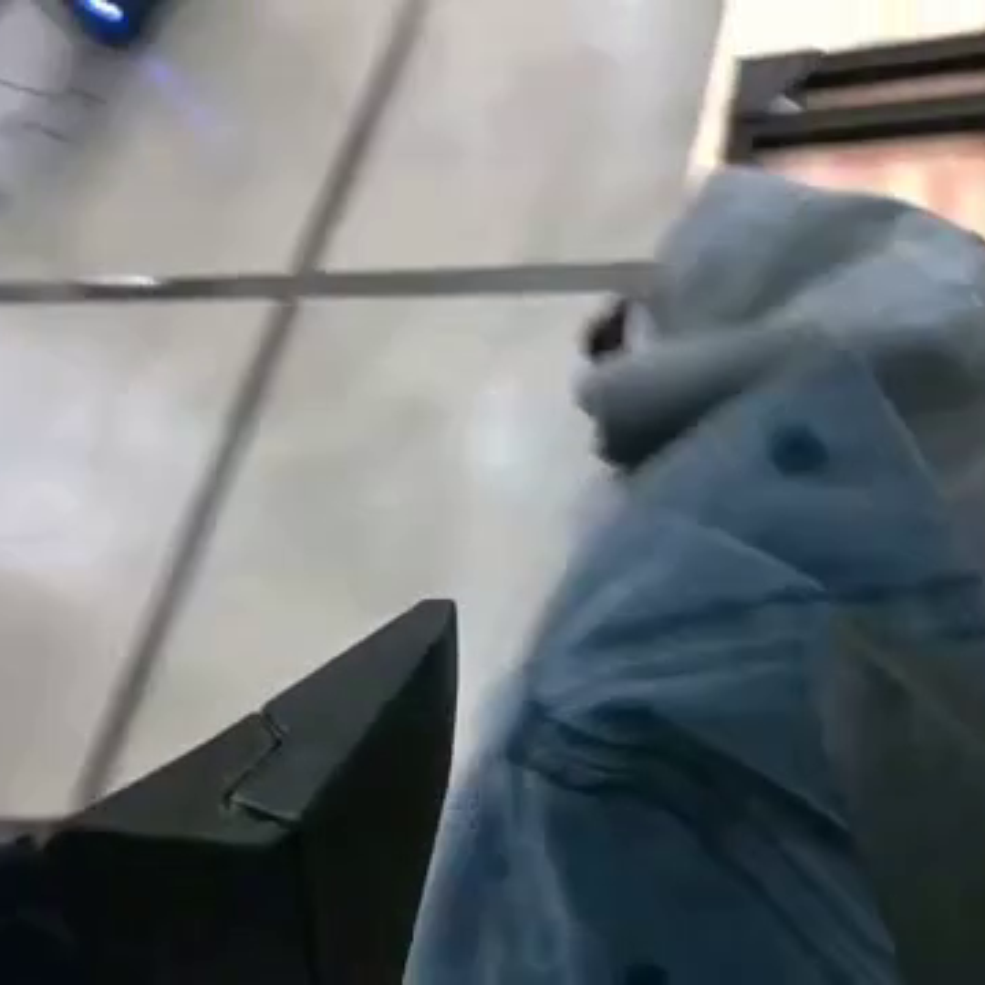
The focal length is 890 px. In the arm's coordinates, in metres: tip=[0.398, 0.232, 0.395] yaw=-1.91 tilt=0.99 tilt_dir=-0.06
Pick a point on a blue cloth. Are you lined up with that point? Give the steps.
Blue cloth: at (641, 863)
Where the gripper would land if it went straight down: (767, 787)
Error right in the picture ≈ -0.027 m
Error up in the picture ≈ -0.010 m
Picture right, in the arm's axes = (cos(yaw), sin(yaw)) = (cos(-1.91), sin(-1.91)) = (-0.333, -0.943)
Picture up, in the arm's axes = (-sin(yaw), cos(yaw)) = (0.943, -0.333)
Move = error right × picture right + error up × picture up = -0.027 × (-0.333, -0.943) + (-0.010) × (0.943, -0.333) = (0.000, 0.029) m
Goal = tip + move = (0.398, 0.232) + (0.000, 0.029) = (0.398, 0.261) m
Distance to move = √(0.000² + 0.029²) = 0.029 m
Lined up (within 0.02 m)? 0.029 ≥ 0.02, so no
